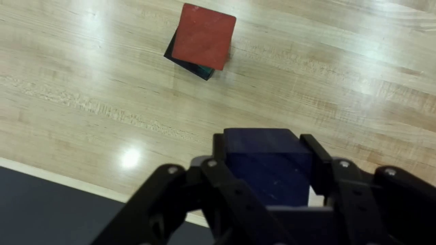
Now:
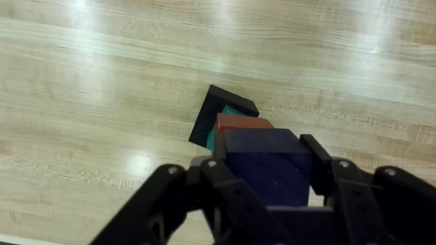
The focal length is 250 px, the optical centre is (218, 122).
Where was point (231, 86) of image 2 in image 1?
hidden
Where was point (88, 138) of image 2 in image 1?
[73, 59]
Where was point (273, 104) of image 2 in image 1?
[249, 45]
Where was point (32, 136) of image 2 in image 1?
[20, 52]
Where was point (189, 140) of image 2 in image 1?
[164, 56]
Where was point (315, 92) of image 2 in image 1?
[288, 36]
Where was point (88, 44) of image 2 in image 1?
out of view
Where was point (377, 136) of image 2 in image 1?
[341, 87]
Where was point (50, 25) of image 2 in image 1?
out of view
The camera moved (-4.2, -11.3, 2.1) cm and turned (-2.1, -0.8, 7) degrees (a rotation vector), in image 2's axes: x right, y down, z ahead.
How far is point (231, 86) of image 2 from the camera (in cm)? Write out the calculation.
In image 1: hidden, so can't triangulate
Estimated depth ≈ 35.2 cm
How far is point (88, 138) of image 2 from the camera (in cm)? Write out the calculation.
In image 1: (73, 59)
Lens distortion: small
Corrected for the turn = (73, 59) rotated by (2.1, 0.8, -7) degrees = (69, 68)
Parallax in y = 68 - 138 = -70 px
Pixels from centre = 68 - 122 = -54 px
Depth = (focal length * move down - pixels from centre * move ahead) / parallax = (250 * (-11.3) - (-54) * 2.1) / (-70) = (-2825 - (-113.4)) / (-70) = -2711.6 / (-70) = 38.7 cm
